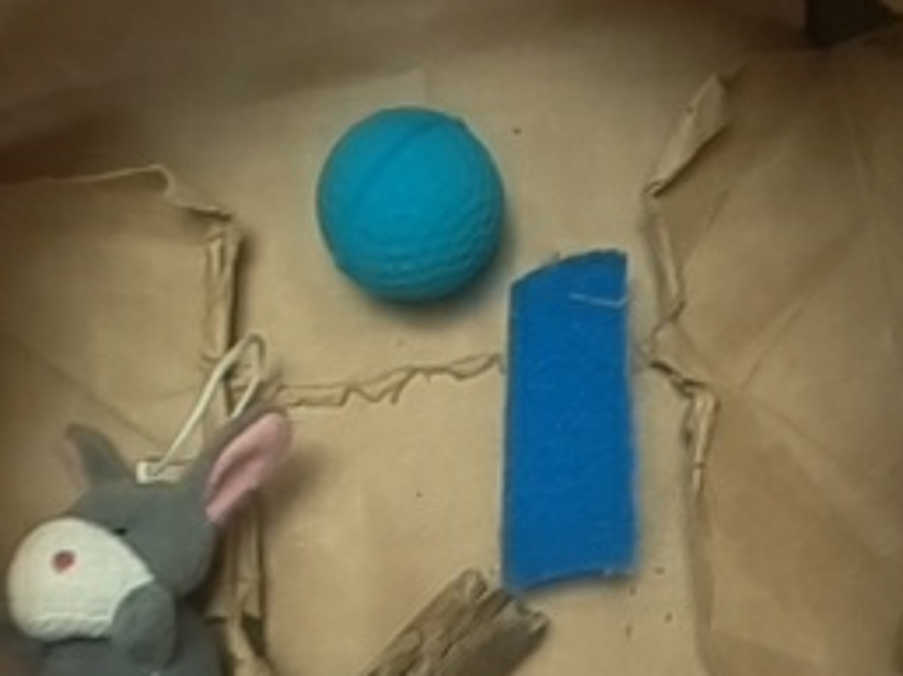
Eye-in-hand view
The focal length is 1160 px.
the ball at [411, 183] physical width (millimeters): 39
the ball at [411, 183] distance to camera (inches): 10
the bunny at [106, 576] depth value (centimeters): 22
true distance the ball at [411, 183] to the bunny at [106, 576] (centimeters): 10
